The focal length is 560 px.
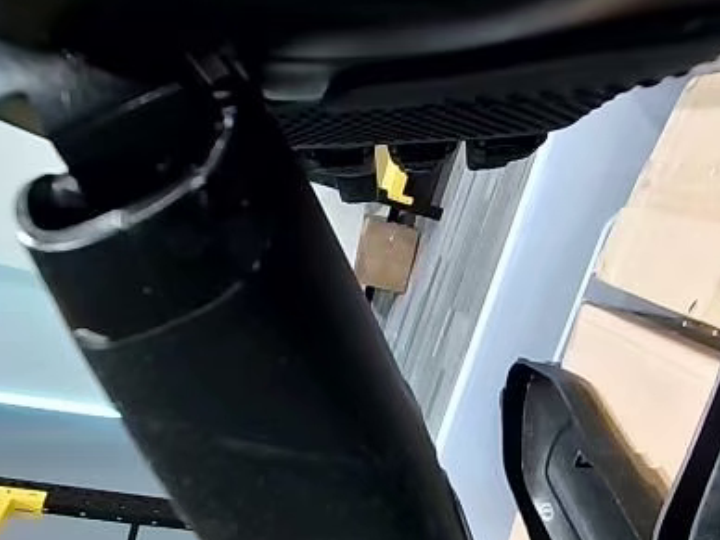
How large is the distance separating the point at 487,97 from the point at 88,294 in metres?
0.05

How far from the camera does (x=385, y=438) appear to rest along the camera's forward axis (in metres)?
0.07

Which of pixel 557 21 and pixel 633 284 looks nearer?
pixel 557 21

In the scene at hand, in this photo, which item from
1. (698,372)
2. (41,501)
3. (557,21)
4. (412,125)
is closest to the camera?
(557,21)

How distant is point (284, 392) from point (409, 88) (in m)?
0.04

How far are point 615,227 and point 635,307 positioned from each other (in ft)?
0.25

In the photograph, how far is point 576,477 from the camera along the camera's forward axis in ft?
1.50

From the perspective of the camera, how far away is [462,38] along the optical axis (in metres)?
0.06

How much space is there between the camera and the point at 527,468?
0.51 meters

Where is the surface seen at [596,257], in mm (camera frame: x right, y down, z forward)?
(229, -12, 542)

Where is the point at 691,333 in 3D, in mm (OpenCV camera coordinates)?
(254, 49, 430)

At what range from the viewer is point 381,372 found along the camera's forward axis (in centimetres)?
7.1

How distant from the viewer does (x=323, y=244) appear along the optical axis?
0.07 meters

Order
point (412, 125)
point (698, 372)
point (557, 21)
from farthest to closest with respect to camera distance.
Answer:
point (698, 372) > point (412, 125) > point (557, 21)

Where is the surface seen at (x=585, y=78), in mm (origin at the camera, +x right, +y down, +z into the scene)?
(25, -21, 63)

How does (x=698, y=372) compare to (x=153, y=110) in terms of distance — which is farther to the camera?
(x=698, y=372)

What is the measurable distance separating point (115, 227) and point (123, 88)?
0.045 feet

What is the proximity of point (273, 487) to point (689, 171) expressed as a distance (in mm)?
509

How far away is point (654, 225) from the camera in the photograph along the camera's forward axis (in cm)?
48.6

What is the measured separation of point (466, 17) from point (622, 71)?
20mm

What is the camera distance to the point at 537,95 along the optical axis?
0.226 ft

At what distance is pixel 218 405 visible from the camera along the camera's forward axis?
0.200 feet

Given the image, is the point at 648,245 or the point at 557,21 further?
the point at 648,245
